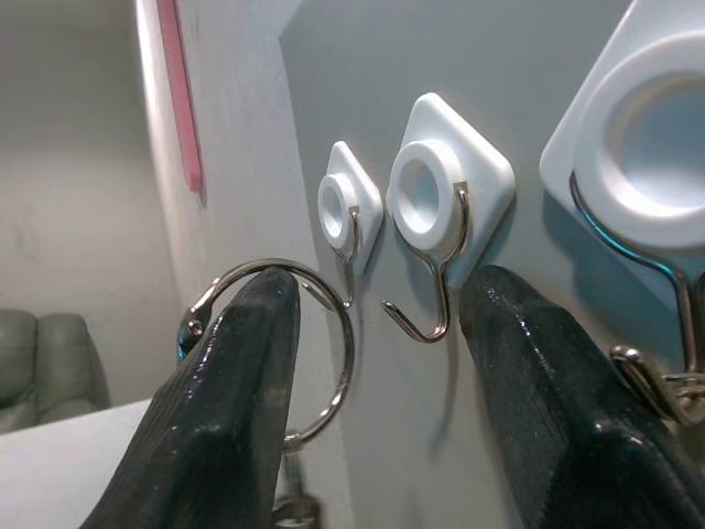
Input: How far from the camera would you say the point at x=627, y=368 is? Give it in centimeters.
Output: 6.3 centimeters
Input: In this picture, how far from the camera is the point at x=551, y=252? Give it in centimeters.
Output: 9.1 centimeters
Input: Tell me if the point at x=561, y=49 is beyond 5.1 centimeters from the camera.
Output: yes
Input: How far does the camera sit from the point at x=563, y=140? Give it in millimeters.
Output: 80 millimeters
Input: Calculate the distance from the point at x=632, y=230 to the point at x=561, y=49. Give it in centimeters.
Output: 3.8 centimeters
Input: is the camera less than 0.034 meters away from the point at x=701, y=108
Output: no
